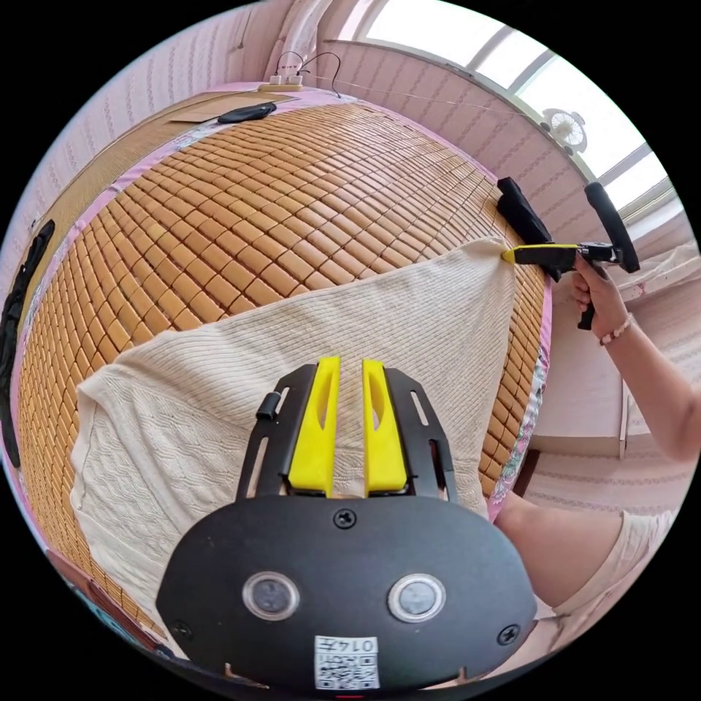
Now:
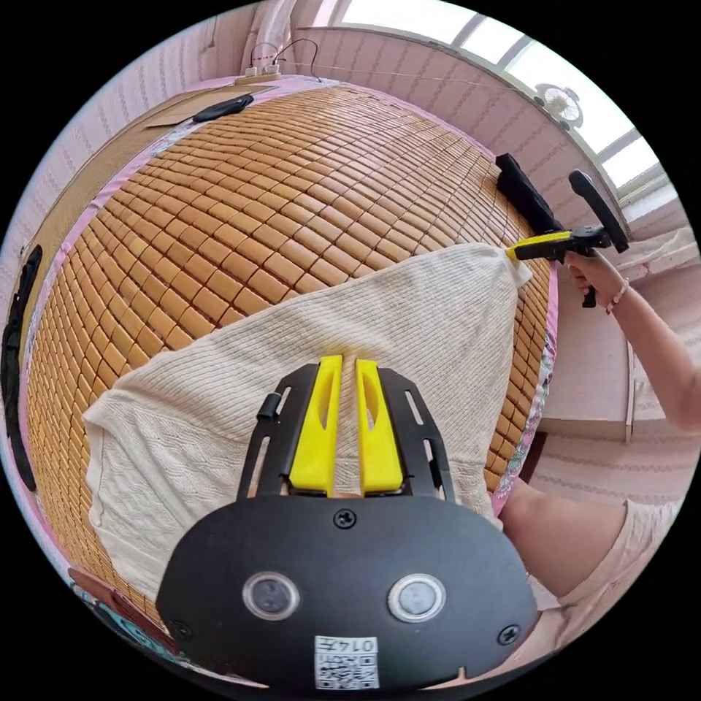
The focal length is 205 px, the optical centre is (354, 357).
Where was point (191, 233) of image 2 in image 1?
[210, 225]
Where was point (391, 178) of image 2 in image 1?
[399, 194]
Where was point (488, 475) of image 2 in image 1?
[484, 479]
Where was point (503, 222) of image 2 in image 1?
[501, 240]
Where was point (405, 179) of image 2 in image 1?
[412, 196]
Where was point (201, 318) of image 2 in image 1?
[212, 303]
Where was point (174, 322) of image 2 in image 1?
[185, 304]
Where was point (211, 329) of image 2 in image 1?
[220, 315]
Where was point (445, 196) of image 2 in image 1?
[447, 214]
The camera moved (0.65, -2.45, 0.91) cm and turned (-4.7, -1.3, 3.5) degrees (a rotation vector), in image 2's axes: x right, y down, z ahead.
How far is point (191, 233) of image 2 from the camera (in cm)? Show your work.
In image 1: (210, 225)
Lens distortion: too large to triangulate
Estimated depth ≈ 18.7 cm
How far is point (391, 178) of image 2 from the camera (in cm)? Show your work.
In image 1: (399, 194)
Lens distortion: too large to triangulate
Estimated depth ≈ 27.7 cm
